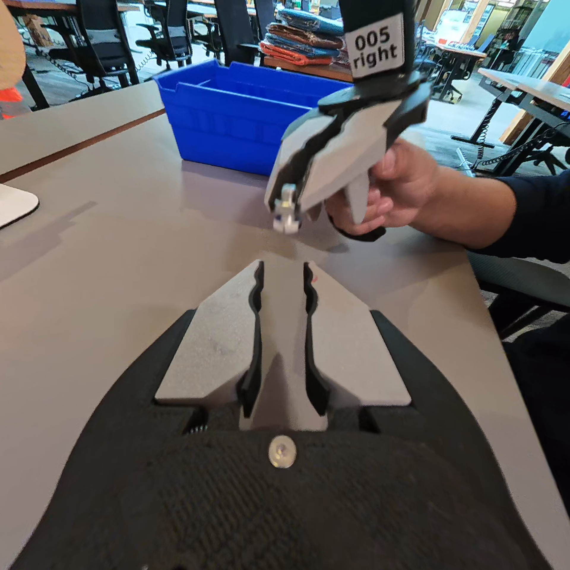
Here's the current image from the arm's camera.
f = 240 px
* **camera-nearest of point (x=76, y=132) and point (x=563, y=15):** point (x=76, y=132)
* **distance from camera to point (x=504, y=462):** 0.160 m
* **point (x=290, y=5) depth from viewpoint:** 4.736 m
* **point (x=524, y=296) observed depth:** 0.376 m
